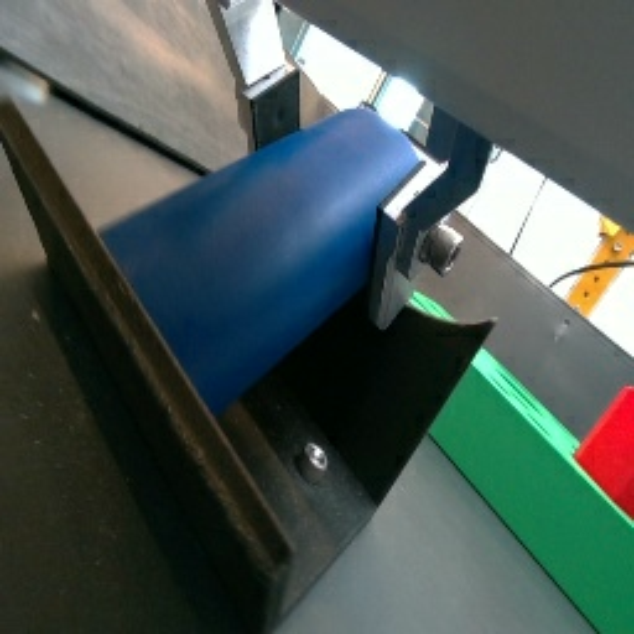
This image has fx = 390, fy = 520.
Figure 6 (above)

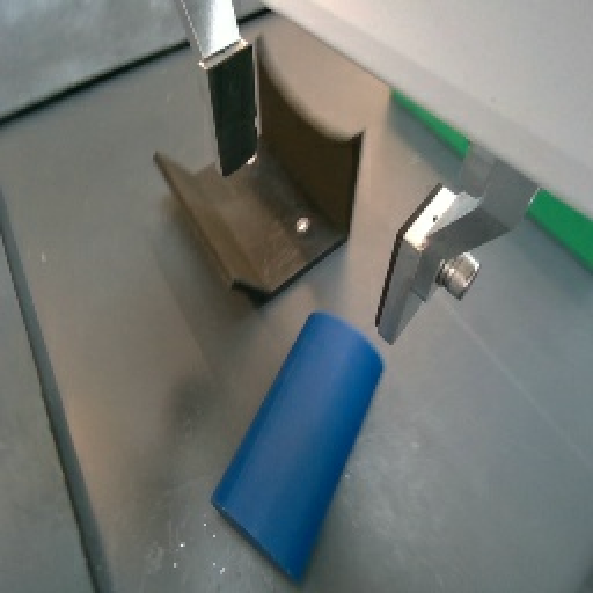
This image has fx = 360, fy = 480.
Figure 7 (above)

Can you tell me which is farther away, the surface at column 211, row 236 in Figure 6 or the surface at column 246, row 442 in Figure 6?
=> the surface at column 246, row 442 in Figure 6
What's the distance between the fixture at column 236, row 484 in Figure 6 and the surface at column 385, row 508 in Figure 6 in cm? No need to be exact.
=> 12 cm
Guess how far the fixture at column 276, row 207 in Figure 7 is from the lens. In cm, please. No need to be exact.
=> 29 cm
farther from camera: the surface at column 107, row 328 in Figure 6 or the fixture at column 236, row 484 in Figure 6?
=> the surface at column 107, row 328 in Figure 6
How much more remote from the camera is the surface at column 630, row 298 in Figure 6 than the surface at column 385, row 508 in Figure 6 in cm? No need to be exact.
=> 178 cm
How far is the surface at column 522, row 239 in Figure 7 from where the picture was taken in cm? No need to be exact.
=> 29 cm
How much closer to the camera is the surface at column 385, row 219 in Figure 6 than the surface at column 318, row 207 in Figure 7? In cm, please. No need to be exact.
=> 19 cm
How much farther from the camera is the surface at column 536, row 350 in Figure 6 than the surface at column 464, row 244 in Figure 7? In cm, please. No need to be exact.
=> 40 cm
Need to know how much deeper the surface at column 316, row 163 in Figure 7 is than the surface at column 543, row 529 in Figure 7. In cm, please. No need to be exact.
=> 8 cm
